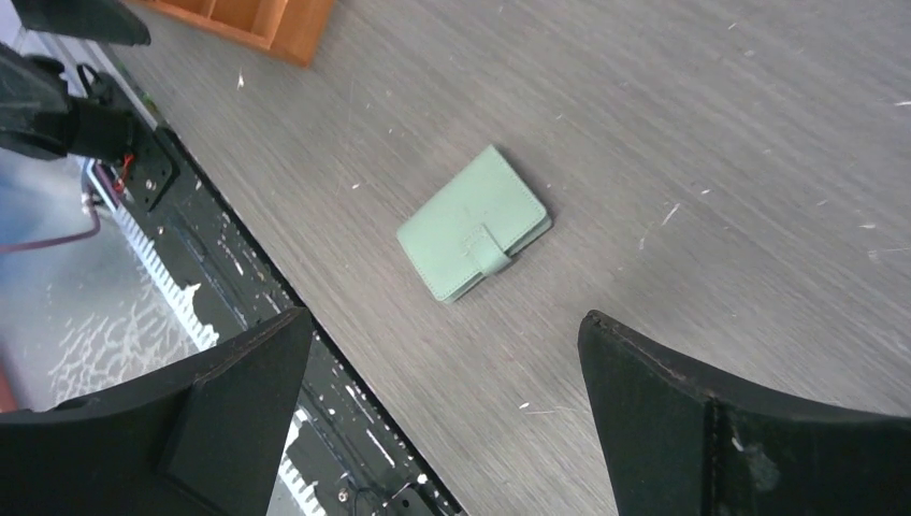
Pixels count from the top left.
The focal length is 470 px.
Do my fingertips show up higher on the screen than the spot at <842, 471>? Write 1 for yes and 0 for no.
1
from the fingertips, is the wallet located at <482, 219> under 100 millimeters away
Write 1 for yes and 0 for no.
0
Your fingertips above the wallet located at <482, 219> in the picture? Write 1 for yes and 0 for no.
0
